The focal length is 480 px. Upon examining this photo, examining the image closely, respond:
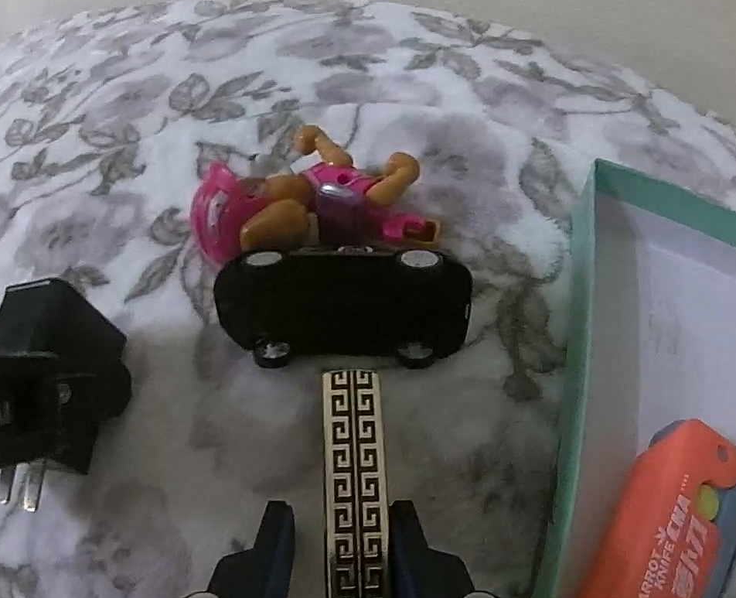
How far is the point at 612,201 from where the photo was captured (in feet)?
0.54

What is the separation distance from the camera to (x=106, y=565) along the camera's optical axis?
0.11 metres

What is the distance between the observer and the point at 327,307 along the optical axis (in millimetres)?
130

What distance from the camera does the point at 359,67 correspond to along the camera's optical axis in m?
0.26

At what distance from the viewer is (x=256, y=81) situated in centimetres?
25.3

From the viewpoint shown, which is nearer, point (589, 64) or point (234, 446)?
point (234, 446)

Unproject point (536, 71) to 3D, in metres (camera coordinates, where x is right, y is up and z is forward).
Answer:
(0.102, 0.142, 0.255)

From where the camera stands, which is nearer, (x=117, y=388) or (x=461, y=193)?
(x=117, y=388)

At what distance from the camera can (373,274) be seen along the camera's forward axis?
12.8 cm

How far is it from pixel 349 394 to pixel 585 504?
0.241 feet

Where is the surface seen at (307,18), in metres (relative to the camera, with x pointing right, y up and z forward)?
(-0.040, 0.211, 0.308)

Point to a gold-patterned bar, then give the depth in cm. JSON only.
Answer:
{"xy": [356, 519], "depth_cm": 9.8}

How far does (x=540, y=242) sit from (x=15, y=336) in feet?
0.59

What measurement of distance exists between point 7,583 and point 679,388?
234 mm

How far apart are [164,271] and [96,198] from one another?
74 millimetres

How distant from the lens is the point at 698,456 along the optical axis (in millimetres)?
99

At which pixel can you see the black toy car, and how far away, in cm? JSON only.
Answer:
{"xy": [343, 302], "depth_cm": 13.0}

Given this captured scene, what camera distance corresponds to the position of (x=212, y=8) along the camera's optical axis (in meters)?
0.35

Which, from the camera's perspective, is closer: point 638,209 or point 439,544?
point 439,544
